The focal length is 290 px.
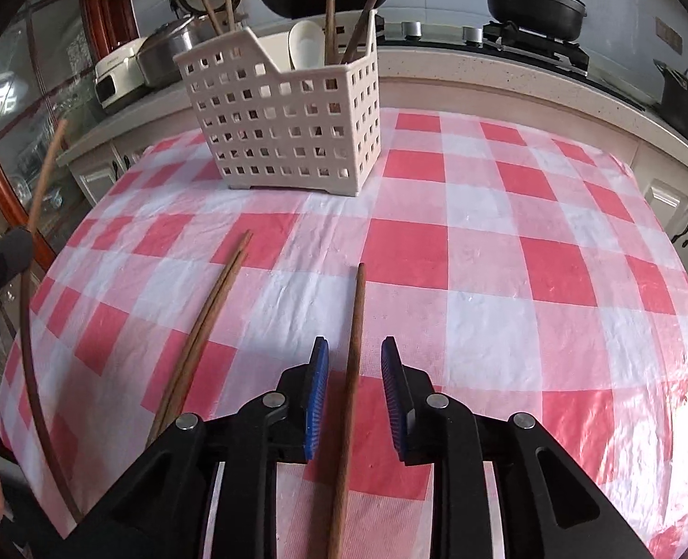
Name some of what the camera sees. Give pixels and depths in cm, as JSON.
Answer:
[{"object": "single chopstick", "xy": [355, 337], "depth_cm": 14.9}]

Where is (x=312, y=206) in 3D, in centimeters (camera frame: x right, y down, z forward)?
(-2.6, -5.8, 22.4)

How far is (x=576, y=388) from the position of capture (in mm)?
110

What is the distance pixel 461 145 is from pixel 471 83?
111 millimetres

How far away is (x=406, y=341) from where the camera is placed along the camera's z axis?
0.477ft

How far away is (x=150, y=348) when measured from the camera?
0.522 ft

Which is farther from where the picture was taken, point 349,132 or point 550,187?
point 550,187

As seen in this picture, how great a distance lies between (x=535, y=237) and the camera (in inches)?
7.03

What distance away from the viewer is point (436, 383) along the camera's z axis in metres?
0.130

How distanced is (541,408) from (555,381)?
1.8 centimetres

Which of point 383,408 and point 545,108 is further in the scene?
point 545,108

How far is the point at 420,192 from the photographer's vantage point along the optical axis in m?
0.222

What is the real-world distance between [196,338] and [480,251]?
0.192 m

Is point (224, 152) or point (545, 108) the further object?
point (545, 108)

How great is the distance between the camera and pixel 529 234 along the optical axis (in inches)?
7.15

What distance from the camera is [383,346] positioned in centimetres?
11.7

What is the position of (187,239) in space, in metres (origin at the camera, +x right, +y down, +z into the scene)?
(-0.137, -0.035, 0.223)

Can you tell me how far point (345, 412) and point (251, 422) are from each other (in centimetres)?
6.7
